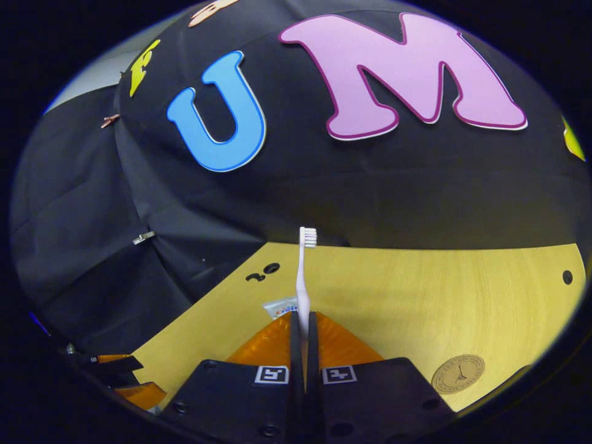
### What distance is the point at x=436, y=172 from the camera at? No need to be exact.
Estimated at 27 cm.

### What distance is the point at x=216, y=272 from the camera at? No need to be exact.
Estimated at 77 cm.

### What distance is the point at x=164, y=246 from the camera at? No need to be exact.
Estimated at 75 cm.

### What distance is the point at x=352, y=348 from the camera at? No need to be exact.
Estimated at 8 cm.

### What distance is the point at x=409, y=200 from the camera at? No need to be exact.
Estimated at 34 cm.

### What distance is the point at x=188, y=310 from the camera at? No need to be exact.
Estimated at 40 cm.

